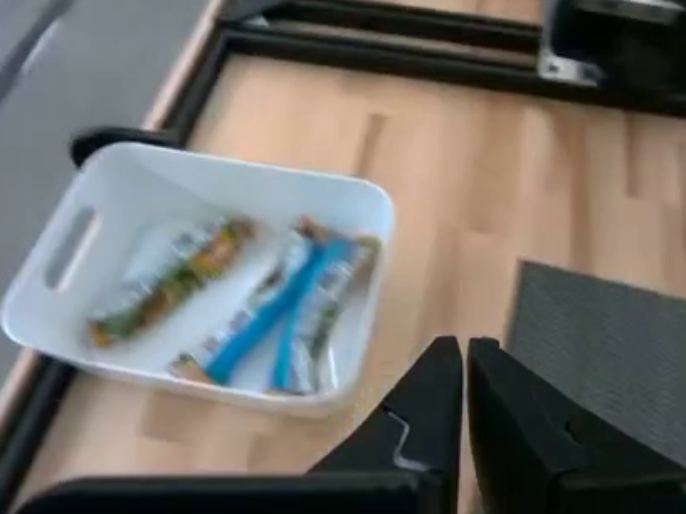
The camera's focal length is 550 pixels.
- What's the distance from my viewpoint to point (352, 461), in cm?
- The camera is 6.0 cm from point (352, 461).
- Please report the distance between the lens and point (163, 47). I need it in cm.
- Roughly 175.6 cm.
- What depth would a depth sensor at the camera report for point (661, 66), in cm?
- Looks like 24.7 cm.
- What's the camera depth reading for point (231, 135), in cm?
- Roughly 46.9 cm from the viewpoint.
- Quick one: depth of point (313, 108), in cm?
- Roughly 47.8 cm from the viewpoint.
